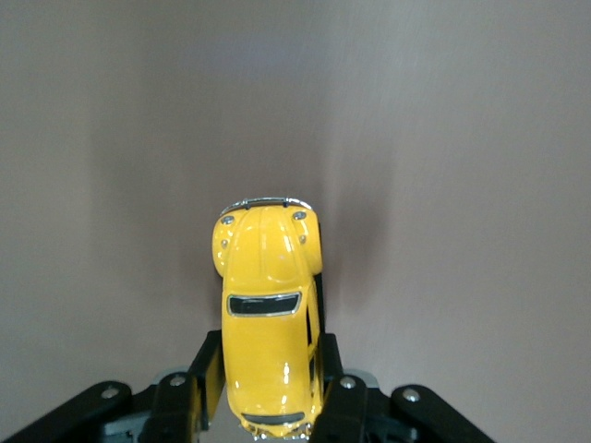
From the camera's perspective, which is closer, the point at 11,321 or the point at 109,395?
the point at 109,395

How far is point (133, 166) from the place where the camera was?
0.545ft

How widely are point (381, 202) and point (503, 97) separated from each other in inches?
2.79

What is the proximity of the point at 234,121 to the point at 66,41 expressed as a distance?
0.09 m

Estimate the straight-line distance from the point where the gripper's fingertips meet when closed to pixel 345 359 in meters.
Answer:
0.04

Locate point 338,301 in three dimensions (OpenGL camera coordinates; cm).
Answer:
(1.9, -3.7, -17.0)

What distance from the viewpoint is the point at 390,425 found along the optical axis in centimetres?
10.4

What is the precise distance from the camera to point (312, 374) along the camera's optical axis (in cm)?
13.8

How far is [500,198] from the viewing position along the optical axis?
0.16 m

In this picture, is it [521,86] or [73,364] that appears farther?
[73,364]

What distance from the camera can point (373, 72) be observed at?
158mm

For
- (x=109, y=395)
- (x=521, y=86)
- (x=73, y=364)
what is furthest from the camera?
(x=73, y=364)

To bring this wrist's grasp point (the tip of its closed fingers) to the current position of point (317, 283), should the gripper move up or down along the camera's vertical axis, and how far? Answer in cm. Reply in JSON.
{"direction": "up", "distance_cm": 3.2}

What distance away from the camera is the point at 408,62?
15.7cm

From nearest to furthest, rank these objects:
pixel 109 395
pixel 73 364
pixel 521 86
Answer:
pixel 109 395 < pixel 521 86 < pixel 73 364

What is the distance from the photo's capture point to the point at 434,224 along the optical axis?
0.17m

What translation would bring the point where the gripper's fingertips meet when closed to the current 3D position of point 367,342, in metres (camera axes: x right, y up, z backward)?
(0.044, 0.002, -0.008)

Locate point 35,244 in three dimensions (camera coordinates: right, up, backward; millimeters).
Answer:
(-127, -10, -172)

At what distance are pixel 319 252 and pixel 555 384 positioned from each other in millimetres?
136

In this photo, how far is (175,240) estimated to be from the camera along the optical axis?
0.555 feet

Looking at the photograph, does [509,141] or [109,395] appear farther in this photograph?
[509,141]

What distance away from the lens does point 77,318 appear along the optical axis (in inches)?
6.89

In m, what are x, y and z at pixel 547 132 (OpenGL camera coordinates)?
(0.112, 0.041, -0.158)

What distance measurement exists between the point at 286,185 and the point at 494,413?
150mm

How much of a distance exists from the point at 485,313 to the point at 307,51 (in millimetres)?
146

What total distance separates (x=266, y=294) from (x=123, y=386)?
5.5cm

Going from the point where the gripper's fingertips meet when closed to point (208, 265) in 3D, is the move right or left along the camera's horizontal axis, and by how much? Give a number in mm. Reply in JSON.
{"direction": "left", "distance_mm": 32}
